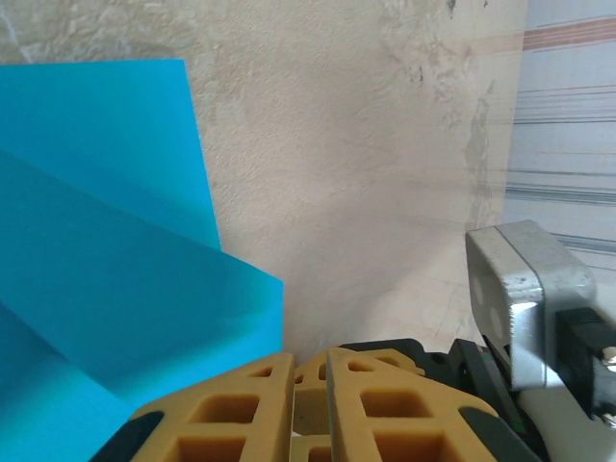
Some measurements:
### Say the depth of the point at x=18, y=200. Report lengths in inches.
About 3.0 inches.

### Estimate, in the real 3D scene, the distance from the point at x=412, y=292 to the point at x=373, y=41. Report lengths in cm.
About 18.0 centimetres.

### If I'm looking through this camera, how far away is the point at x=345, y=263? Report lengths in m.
About 0.195 metres.

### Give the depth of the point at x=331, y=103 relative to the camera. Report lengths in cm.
About 16.5 centimetres.

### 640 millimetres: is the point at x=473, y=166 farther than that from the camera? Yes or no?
No.

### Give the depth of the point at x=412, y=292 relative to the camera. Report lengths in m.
About 0.287 metres.

